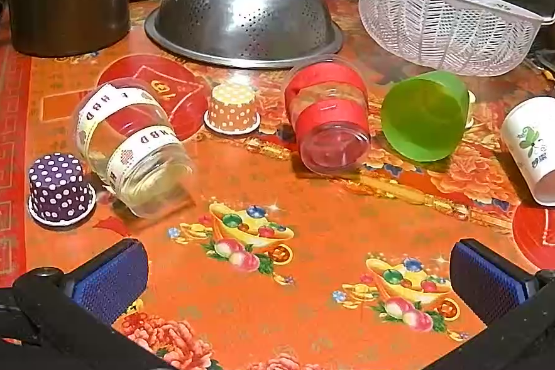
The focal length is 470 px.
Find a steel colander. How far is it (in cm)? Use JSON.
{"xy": [245, 14], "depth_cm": 50.0}
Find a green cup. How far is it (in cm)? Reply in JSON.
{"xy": [424, 115], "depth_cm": 37.7}
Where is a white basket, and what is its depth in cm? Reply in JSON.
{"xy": [446, 21], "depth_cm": 46.3}
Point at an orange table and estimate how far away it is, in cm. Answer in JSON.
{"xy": [298, 294], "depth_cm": 27.1}
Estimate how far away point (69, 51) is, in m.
0.473
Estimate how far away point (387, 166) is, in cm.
39.0
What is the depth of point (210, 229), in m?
0.305
